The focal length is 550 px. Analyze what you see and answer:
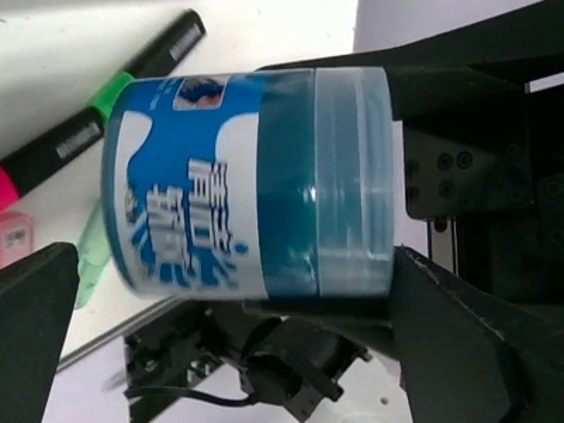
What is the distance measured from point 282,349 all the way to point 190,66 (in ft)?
0.770

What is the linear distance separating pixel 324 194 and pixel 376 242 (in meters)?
0.018

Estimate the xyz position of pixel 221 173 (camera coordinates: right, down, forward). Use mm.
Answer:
(-14, -9, 128)

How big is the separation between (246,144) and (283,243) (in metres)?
0.025

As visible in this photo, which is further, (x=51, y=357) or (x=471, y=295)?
(x=51, y=357)

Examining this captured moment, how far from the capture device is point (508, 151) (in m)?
0.188

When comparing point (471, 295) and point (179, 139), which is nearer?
point (471, 295)

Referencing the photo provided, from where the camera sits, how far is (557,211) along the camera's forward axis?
175 mm

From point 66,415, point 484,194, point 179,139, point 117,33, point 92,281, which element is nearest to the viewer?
point 179,139

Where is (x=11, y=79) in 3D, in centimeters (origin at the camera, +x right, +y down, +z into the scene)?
(-15.6, -7.6, 30.6)

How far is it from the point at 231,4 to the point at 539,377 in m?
0.405

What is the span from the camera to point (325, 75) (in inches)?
5.52

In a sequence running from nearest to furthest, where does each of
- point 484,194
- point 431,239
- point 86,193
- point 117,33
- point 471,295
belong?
point 471,295 → point 484,194 → point 431,239 → point 117,33 → point 86,193

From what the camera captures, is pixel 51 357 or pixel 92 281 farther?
pixel 92 281

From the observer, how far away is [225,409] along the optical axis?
25.23 inches

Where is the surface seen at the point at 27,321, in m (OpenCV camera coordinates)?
(-0.055, 0.024, 0.117)

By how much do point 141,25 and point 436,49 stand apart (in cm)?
25.7

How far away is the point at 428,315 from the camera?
116 millimetres

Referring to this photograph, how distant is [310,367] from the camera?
1.446 ft

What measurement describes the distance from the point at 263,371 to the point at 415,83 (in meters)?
0.332

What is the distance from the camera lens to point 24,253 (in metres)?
0.338

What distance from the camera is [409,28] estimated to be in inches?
24.13

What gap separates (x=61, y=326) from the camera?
139 millimetres
